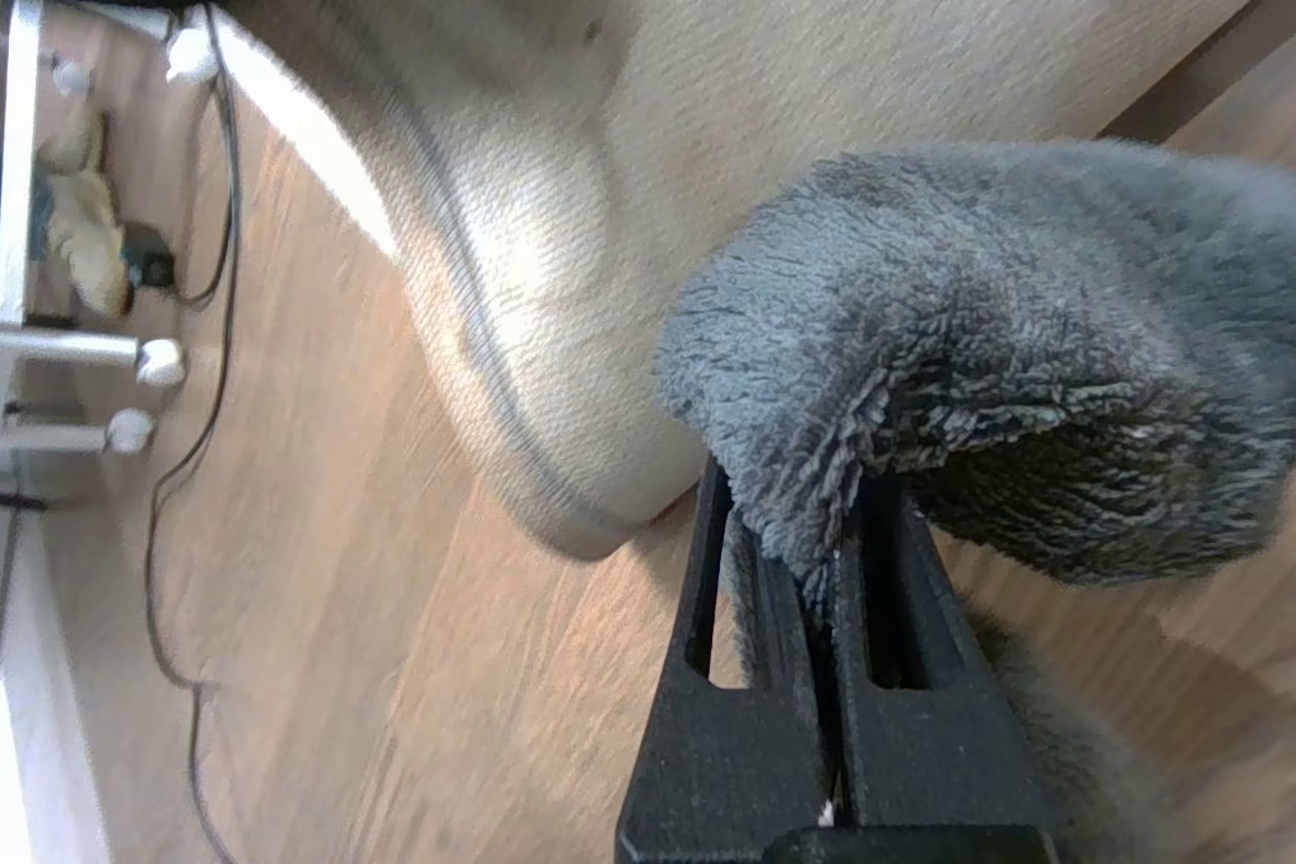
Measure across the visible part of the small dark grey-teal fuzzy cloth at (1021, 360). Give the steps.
Physical size: about 6.8 cm
Endpoints: (1019, 145), (1023, 561)
Apparent size = sqrt((1023 - 1019)^2 + (561 - 145)^2) = 416 px
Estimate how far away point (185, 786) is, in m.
0.91
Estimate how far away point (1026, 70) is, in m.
0.20
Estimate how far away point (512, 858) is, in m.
0.50
